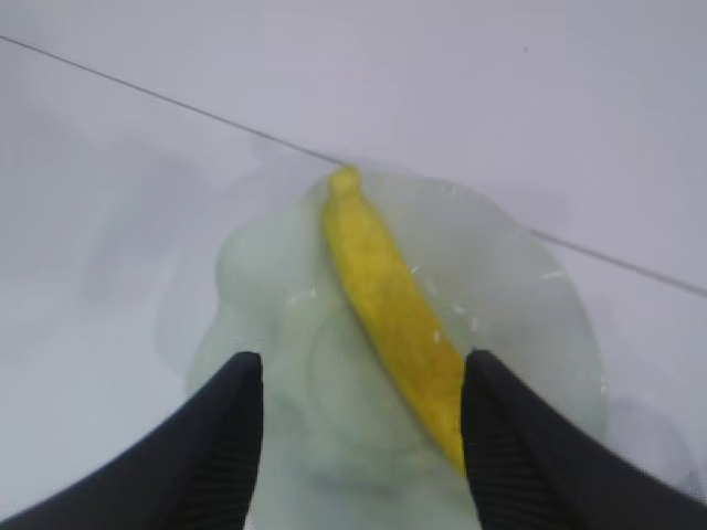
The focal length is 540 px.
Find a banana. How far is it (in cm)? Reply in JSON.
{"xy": [421, 359], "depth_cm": 29.3}
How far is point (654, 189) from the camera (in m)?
0.442
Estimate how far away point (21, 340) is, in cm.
27.4
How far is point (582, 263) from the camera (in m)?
0.394
